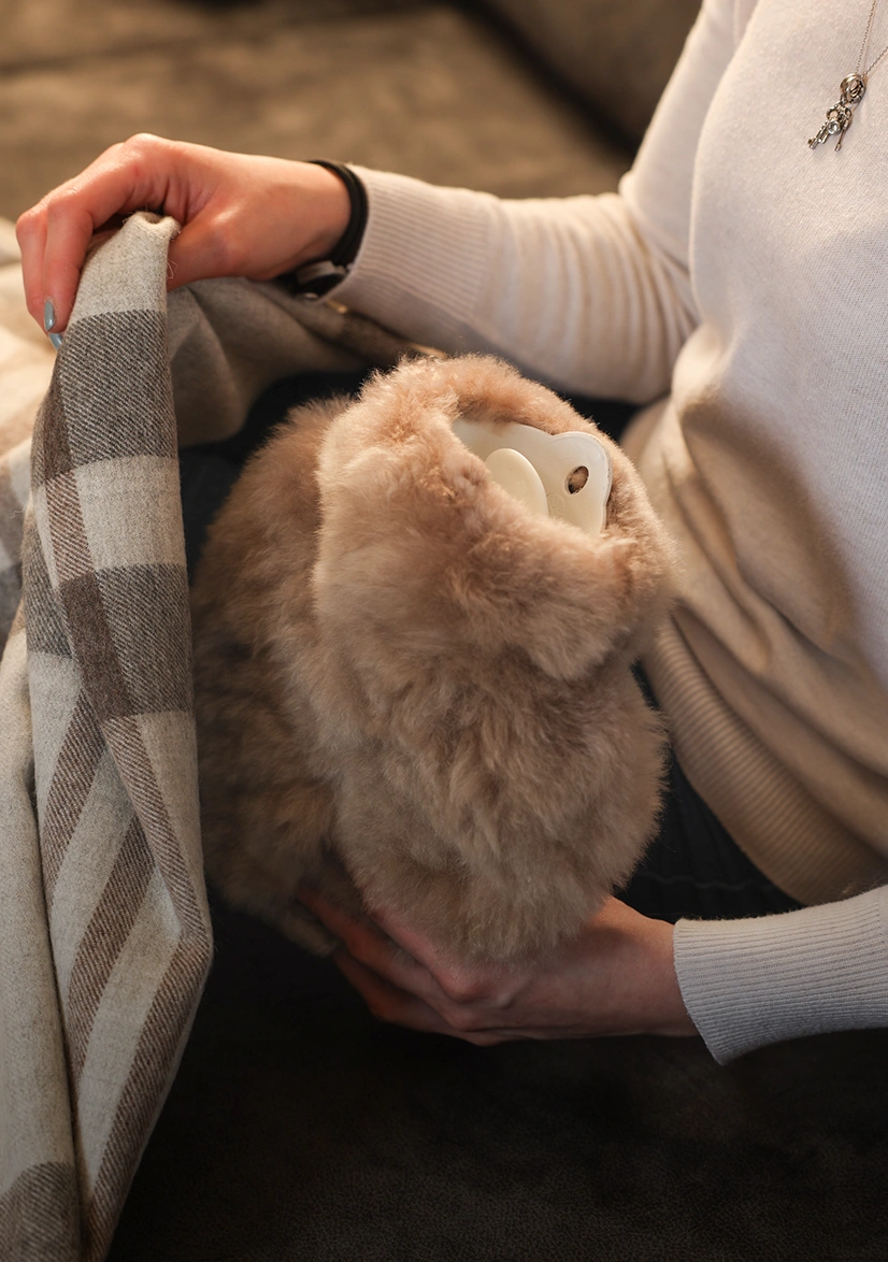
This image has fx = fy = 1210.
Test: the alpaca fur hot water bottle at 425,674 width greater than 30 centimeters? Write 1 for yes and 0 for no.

0

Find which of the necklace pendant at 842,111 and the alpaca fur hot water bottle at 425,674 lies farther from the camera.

The necklace pendant.

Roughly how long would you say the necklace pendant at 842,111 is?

4.2 centimeters.

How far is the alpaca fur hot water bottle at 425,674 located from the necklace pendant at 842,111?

35.1 centimeters.

